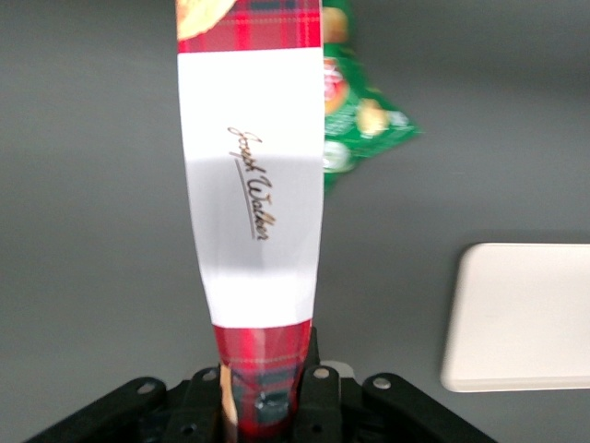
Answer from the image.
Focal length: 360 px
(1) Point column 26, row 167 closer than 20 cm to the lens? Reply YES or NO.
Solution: NO
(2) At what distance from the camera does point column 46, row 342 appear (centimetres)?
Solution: Roughly 51.6 cm.
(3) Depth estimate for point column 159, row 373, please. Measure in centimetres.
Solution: That's 54.7 cm.
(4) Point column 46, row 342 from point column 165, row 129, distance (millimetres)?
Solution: Best guess: 357 mm.
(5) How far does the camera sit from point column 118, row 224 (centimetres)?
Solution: Roughly 48.2 cm.
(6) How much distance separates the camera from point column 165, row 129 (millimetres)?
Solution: Looks like 457 mm.
